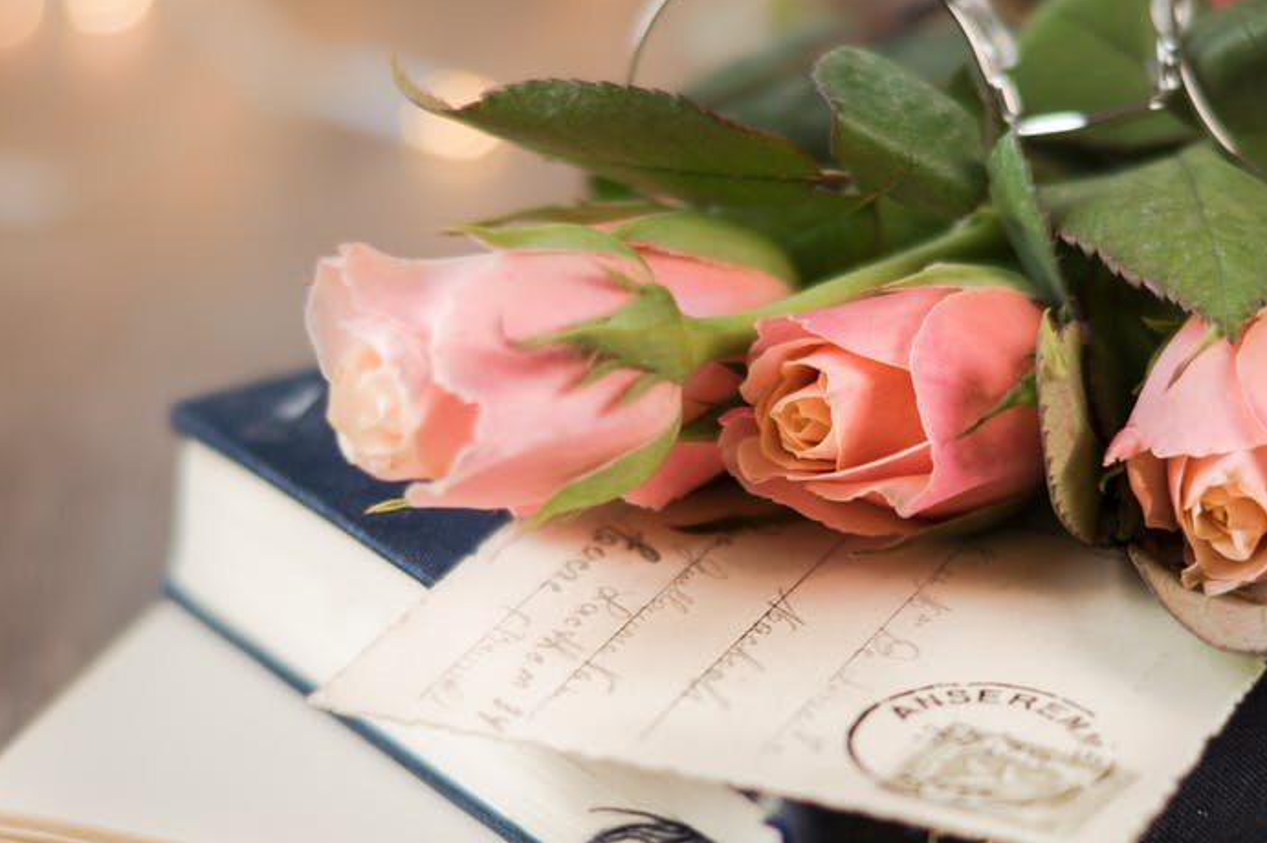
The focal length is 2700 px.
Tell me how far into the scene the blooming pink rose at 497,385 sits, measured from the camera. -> 28 cm
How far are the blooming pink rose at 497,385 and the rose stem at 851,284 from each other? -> 5 cm
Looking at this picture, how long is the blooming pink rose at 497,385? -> 4 cm
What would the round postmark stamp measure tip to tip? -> 3 cm
